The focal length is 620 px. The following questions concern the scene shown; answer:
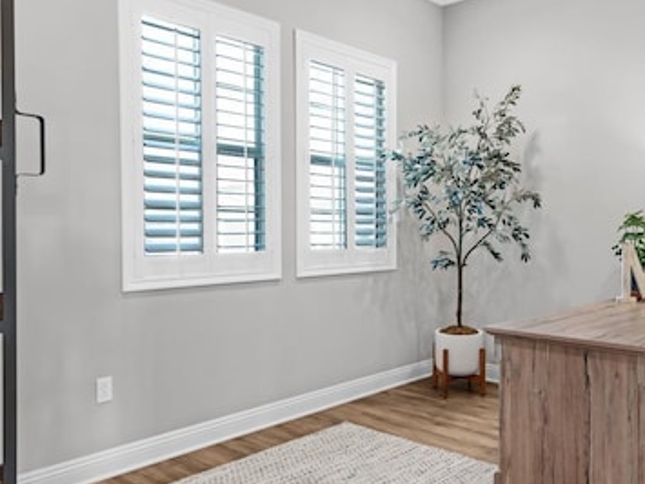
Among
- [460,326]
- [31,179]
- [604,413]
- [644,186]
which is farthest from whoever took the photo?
[460,326]

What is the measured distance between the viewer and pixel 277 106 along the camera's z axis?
387 centimetres

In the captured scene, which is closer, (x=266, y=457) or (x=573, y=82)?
(x=266, y=457)

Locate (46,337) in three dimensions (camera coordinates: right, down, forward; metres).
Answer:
(-1.22, 0.43, 3.04)

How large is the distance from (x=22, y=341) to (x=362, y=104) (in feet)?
8.48

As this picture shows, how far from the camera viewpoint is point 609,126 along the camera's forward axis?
401 centimetres

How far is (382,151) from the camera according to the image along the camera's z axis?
4.58 m

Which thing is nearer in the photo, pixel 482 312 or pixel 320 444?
pixel 320 444

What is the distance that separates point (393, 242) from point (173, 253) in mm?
1797

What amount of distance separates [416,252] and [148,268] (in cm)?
221

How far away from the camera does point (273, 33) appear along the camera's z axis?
384cm

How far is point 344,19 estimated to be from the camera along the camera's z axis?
14.1 ft

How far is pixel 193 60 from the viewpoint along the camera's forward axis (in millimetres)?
3490

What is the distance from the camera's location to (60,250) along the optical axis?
308 centimetres

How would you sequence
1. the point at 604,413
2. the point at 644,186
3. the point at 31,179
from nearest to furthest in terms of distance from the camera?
the point at 604,413 → the point at 31,179 → the point at 644,186

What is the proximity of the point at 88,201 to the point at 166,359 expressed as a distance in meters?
0.91

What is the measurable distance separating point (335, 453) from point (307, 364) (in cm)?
84

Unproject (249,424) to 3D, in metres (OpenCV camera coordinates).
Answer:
(-0.41, 1.08, 3.78)

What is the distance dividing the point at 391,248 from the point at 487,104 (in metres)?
1.37

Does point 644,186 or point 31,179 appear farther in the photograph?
point 644,186

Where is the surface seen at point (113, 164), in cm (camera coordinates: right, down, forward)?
(-100, -38, 323)

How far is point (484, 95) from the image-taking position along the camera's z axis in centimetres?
475

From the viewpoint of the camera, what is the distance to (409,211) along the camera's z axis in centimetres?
477
